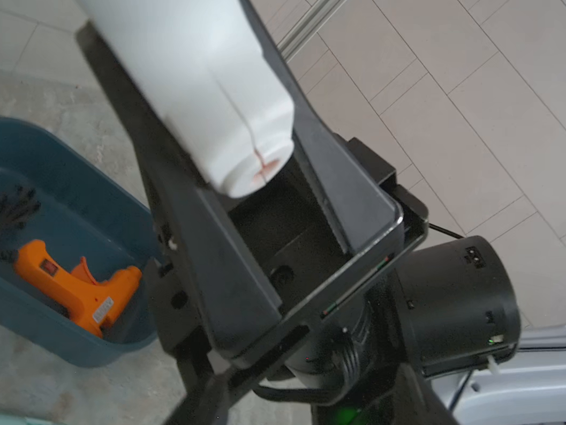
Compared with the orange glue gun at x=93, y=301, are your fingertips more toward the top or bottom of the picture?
bottom

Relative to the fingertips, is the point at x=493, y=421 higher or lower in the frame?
lower

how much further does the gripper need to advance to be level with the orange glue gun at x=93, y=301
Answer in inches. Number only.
8.3

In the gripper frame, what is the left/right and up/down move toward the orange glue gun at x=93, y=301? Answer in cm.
22.1 to the left and 17.7 down

